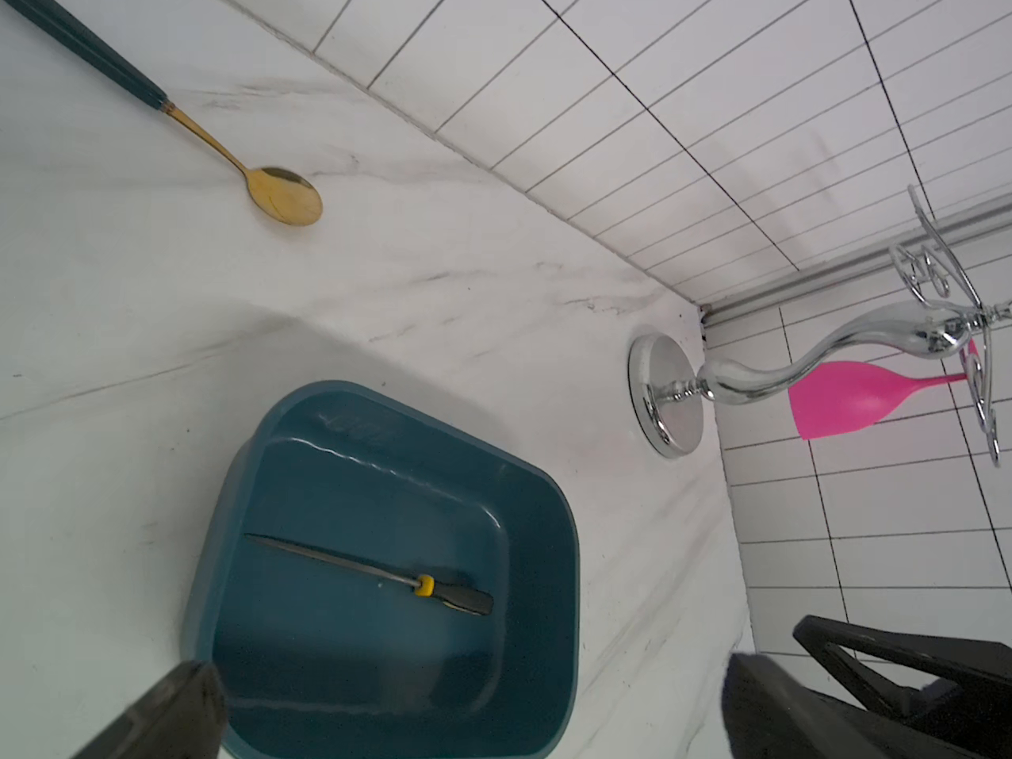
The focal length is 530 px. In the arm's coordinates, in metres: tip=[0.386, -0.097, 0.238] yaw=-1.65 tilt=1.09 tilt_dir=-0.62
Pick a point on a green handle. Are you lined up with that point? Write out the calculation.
Green handle: pixel (162, 103)
Going straight down, the gripper lands at: (112, 639)
Error right in the image ≈ -0.034 m, after correcting for the viewing angle (in raw pixels, the point is right of the landing spot)
Error up in the image ≈ 0.269 m
Image right, in the arm's axes = (cos(yaw), sin(yaw)) = (cos(-1.65), sin(-1.65)) = (-0.079, -0.997)
Image up, in the arm's axes = (-sin(yaw), cos(yaw)) = (0.997, -0.079)
Move = error right · image right + error up · image up = -0.034 · (-0.079, -0.997) + 0.269 · (0.997, -0.079) = (0.271, 0.013) m
Target = tip + move = (0.386, -0.097) + (0.271, 0.013) = (0.657, -0.084) m
Distance to move = √(0.271² + 0.013²) = 0.271 m
Lined up (within 0.02 m)? 0.271 ≥ 0.02, so no
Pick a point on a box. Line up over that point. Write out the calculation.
Box: pixel (544, 559)
Going straight down, the gripper lands at: (112, 639)
Error right in the image ≈ 0.259 m
Error up in the image ≈ 0.044 m
Image right, in the arm's axes = (cos(yaw), sin(yaw)) = (cos(-1.65), sin(-1.65)) = (-0.079, -0.997)
Image up, in the arm's axes = (-sin(yaw), cos(yaw)) = (0.997, -0.079)
Move = error right · image right + error up · image up = 0.259 · (-0.079, -0.997) + 0.044 · (0.997, -0.079) = (0.023, -0.262) m
Target = tip + move = (0.386, -0.097) + (0.023, -0.262) = (0.409, -0.359) m
Distance to move = √(0.023² + (-0.262)²) = 0.263 m
Lined up before the move (within 0.02 m)? 0.263 ≥ 0.02, so no
